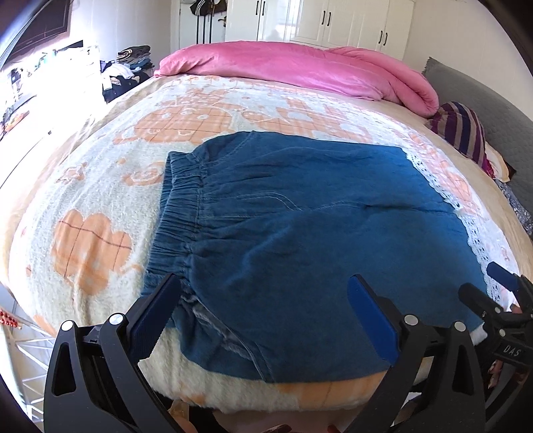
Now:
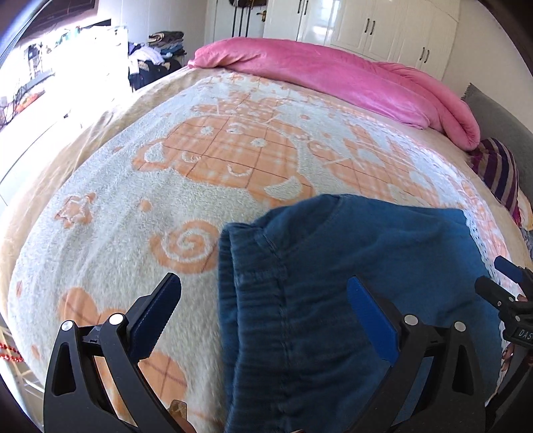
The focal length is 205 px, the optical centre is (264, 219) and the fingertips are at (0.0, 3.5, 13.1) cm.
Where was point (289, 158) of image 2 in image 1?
[224, 122]
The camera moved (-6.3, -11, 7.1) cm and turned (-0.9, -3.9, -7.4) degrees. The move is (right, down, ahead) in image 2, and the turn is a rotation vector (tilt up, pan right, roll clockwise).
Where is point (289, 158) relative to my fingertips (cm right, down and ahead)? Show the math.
In image 1: (224, 122)
Lens distortion: too large to triangulate
Depth ~ 28.3 cm
Right of the camera ~ 3.6 cm
Down from the camera ~ -8.7 cm
From the fingertips = (right, down, depth) - fingertips = (3.6, -8.7, 28.3) - (0.0, 3.5, 13.1) = (3.6, -12.2, 15.2) cm
If I closed now, would that point be between the fingertips? no
